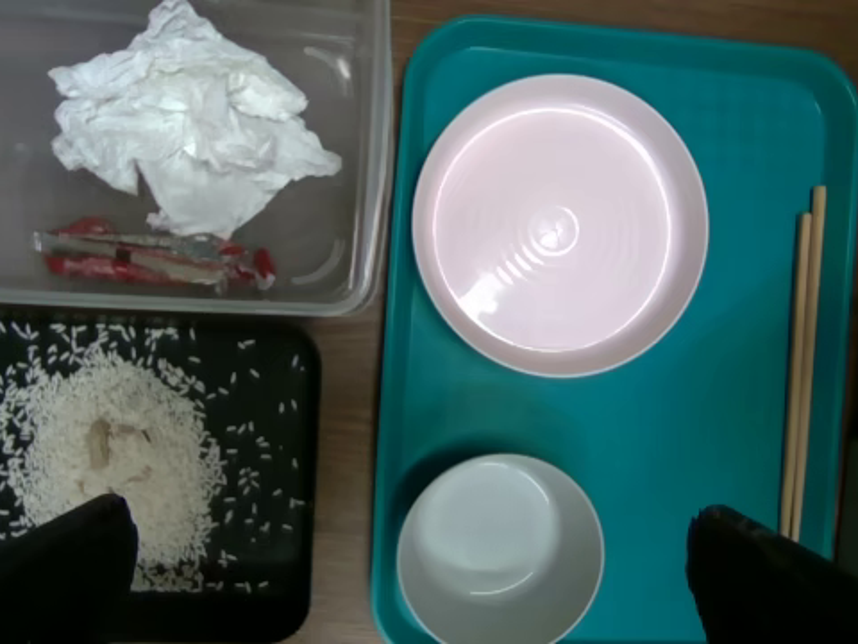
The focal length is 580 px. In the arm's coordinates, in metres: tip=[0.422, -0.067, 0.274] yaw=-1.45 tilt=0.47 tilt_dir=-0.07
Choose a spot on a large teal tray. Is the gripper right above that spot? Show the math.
Large teal tray: at (660, 430)
Going straight down, the gripper lands at: (371, 377)
Offset right in the picture ≈ 0.192 m
Offset up in the picture ≈ -0.035 m
Picture right, in the arm's axes = (cos(yaw), sin(yaw)) = (cos(-1.45), sin(-1.45)) = (0.121, -0.993)
Picture up, in the arm's axes = (-sin(yaw), cos(yaw)) = (0.993, 0.121)
Move = offset right × picture right + offset up × picture up = 0.192 × (0.121, -0.993) + (-0.035) × (0.993, 0.121) = (-0.012, -0.195) m
Goal = tip + move = (0.422, -0.067) + (-0.012, -0.195) = (0.410, -0.262) m
Distance to move = √((-0.012)² + (-0.195)²) = 0.195 m
Lined up (within 0.02 m)? 0.195 ≥ 0.02, so no
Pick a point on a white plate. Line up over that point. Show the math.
White plate: at (562, 199)
Going straight down, the gripper lands at: (371, 377)
Offset right in the picture ≈ 0.122 m
Offset up in the picture ≈ 0.116 m
Picture right, in the arm's axes = (cos(yaw), sin(yaw)) = (cos(-1.45), sin(-1.45)) = (0.121, -0.993)
Picture up, in the arm's axes = (-sin(yaw), cos(yaw)) = (0.993, 0.121)
Move = offset right × picture right + offset up × picture up = 0.122 × (0.121, -0.993) + 0.116 × (0.993, 0.121) = (0.130, -0.107) m
Goal = tip + move = (0.422, -0.067) + (0.130, -0.107) = (0.552, -0.174) m
Distance to move = √(0.130² + (-0.107)²) = 0.168 m
Already lined up (within 0.02 m)? 0.168 ≥ 0.02, so no
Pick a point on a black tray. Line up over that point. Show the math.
Black tray: at (231, 614)
Going straight down, the gripper lands at: (371, 377)
Offset right in the picture ≈ -0.089 m
Offset up in the picture ≈ -0.149 m
Picture right, in the arm's axes = (cos(yaw), sin(yaw)) = (cos(-1.45), sin(-1.45)) = (0.121, -0.993)
Picture up, in the arm's axes = (-sin(yaw), cos(yaw)) = (0.993, 0.121)
Move = offset right × picture right + offset up × picture up = -0.089 × (0.121, -0.993) + (-0.149) × (0.993, 0.121) = (-0.159, 0.070) m
Goal = tip + move = (0.422, -0.067) + (-0.159, 0.070) = (0.263, 0.003) m
Distance to move = √((-0.159)² + 0.070²) = 0.174 m
Already lined up (within 0.02 m)? 0.174 ≥ 0.02, so no
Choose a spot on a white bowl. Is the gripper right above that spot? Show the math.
White bowl: at (503, 535)
Going straight down, the gripper lands at: (371, 377)
Offset right in the picture ≈ 0.085 m
Offset up in the picture ≈ -0.102 m
Picture right, in the arm's axes = (cos(yaw), sin(yaw)) = (cos(-1.45), sin(-1.45)) = (0.121, -0.993)
Picture up, in the arm's axes = (-sin(yaw), cos(yaw)) = (0.993, 0.121)
Move = offset right × picture right + offset up × picture up = 0.085 × (0.121, -0.993) + (-0.102) × (0.993, 0.121) = (-0.091, -0.097) m
Goal = tip + move = (0.422, -0.067) + (-0.091, -0.097) = (0.331, -0.164) m
Distance to move = √((-0.091)² + (-0.097)²) = 0.133 m
Lined up (within 0.02 m)? 0.133 ≥ 0.02, so no
